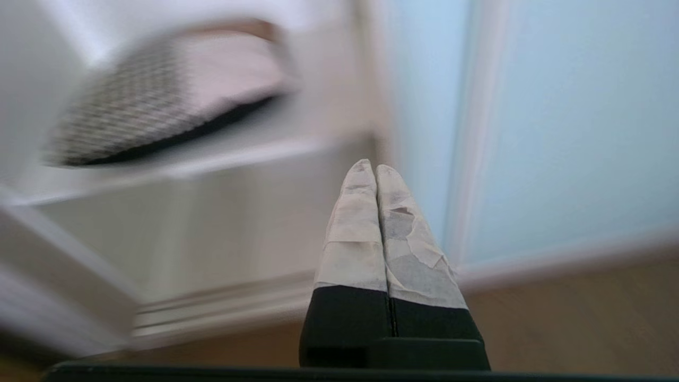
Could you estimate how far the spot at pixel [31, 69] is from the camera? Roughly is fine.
about 72 cm
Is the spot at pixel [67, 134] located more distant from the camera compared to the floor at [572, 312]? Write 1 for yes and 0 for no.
0
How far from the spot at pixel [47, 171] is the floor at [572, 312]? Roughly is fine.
about 121 cm
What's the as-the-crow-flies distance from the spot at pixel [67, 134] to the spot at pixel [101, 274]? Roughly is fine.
about 42 cm
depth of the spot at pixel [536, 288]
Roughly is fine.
about 89 cm
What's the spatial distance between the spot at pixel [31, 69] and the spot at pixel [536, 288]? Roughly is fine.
about 128 cm
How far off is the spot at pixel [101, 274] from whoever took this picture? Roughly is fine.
about 82 cm
